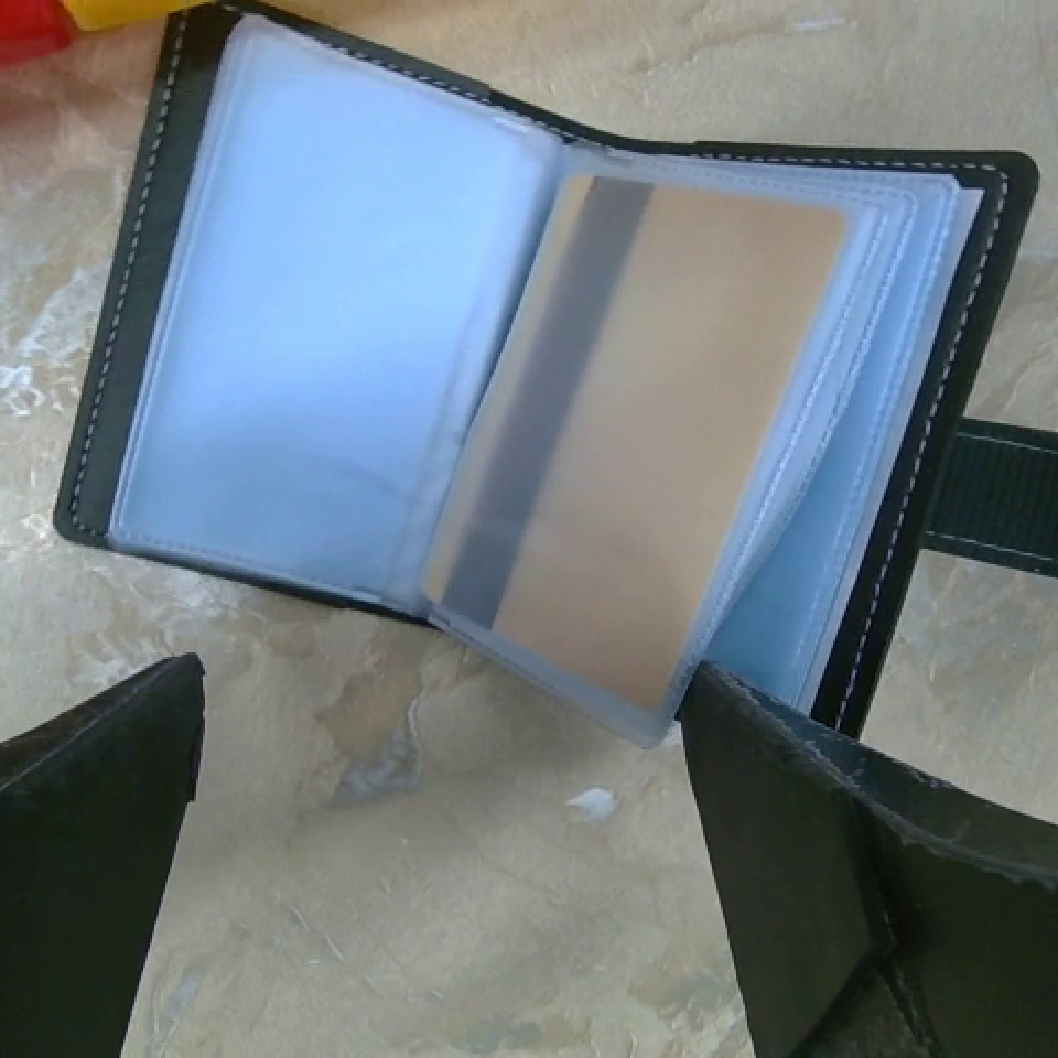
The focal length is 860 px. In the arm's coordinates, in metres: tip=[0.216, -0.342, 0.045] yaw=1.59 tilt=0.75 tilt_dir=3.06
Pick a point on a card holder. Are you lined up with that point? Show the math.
Card holder: pixel (512, 375)
Where the gripper would land if lowered straight down: (429, 639)
Error right in the image ≈ 0.014 m
Error up in the image ≈ 0.053 m
Image right, in the arm's axes = (cos(yaw), sin(yaw)) = (cos(1.59), sin(1.59)) = (-0.019, 1.000)
Image up, in the arm's axes = (-sin(yaw), cos(yaw)) = (-1.000, -0.019)
Move = error right × image right + error up × image up = 0.014 × (-0.019, 1.000) + 0.053 × (-1.000, -0.019) = (-0.053, 0.013) m
Goal = tip + move = (0.216, -0.342) + (-0.053, 0.013) = (0.163, -0.329) m
Length of the move = √((-0.053)² + 0.013²) = 0.055 m
Lined up (within 0.02 m)? 0.055 ≥ 0.02, so no
